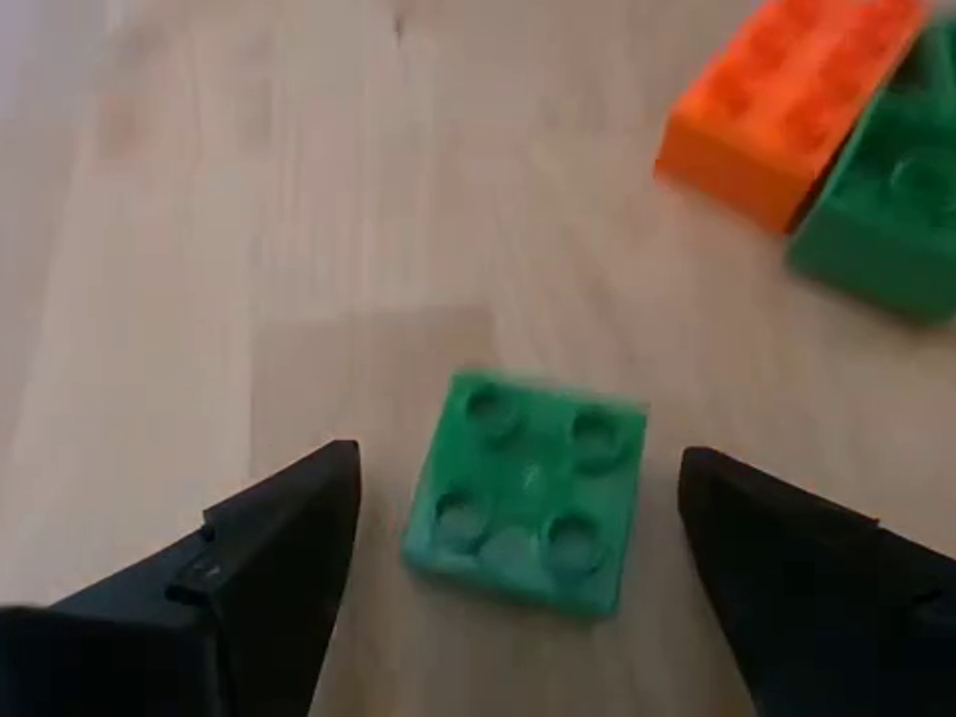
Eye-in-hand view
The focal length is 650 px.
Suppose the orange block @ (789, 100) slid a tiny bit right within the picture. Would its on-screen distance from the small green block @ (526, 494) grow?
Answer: yes
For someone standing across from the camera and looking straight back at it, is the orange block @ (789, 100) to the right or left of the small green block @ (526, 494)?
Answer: left
